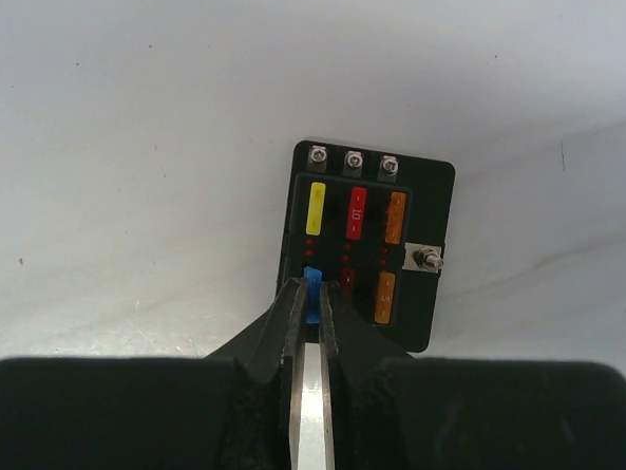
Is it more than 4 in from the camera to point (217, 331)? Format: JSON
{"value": true}
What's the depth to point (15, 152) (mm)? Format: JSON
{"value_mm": 168}
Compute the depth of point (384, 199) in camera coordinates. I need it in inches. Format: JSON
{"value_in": 6.5}
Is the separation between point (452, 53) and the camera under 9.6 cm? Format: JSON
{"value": false}
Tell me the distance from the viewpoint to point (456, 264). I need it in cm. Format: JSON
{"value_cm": 18.6}
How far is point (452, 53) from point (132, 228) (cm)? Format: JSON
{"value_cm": 15.6}
